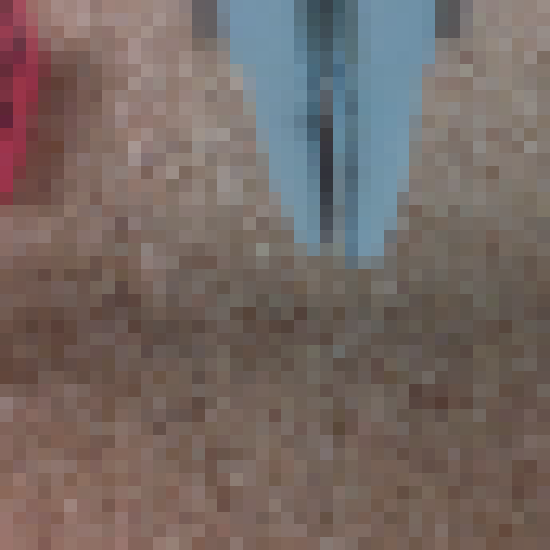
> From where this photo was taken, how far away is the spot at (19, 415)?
The spot at (19, 415) appears at a camera distance of 20.5 centimetres.
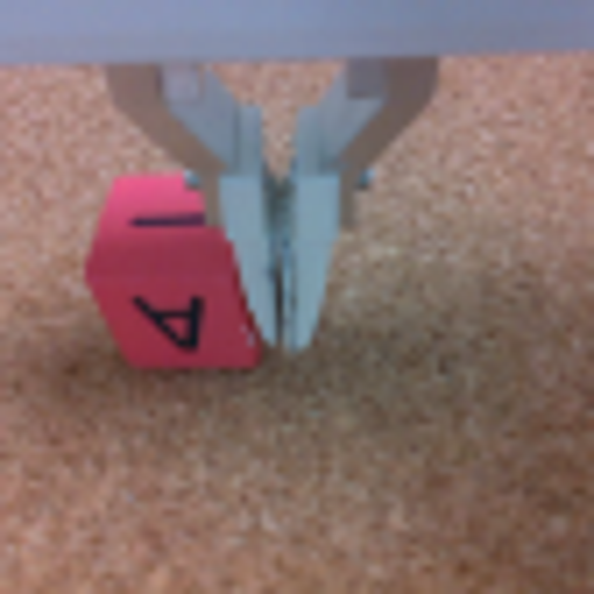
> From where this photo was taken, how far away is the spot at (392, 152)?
The spot at (392, 152) appears at a camera distance of 24.2 centimetres.
